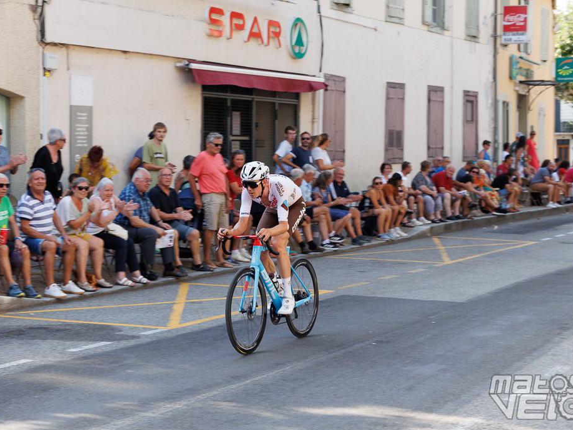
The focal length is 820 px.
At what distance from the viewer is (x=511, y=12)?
89.9 ft

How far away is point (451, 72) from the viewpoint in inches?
996

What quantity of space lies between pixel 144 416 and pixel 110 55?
9868mm

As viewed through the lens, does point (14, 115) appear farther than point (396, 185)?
No

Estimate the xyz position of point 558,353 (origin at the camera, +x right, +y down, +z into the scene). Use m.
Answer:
(2.33, 1.19, 6.99)

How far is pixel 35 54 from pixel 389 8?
11858 mm

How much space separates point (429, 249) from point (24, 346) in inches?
377

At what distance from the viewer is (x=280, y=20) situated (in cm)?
1816

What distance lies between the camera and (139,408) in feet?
18.4

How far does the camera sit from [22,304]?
9646 mm

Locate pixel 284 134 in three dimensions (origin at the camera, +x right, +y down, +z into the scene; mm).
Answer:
(-58, -1867, 18953)

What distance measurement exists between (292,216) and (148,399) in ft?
9.11

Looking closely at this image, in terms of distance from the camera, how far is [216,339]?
25.8 feet

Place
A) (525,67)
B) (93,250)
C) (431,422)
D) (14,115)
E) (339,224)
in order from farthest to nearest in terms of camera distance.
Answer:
(525,67) > (339,224) > (14,115) > (93,250) > (431,422)

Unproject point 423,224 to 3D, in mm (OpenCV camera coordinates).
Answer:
(3154, 215, 18784)

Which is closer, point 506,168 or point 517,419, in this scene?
point 517,419

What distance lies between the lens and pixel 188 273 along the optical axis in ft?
40.1

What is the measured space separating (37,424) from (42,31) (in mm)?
8983

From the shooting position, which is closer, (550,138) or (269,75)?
(269,75)

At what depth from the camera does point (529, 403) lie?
5.65 metres

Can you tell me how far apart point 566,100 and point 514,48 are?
896 inches

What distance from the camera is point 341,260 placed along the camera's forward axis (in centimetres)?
1407

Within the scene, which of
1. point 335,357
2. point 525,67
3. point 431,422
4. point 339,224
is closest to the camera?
point 431,422
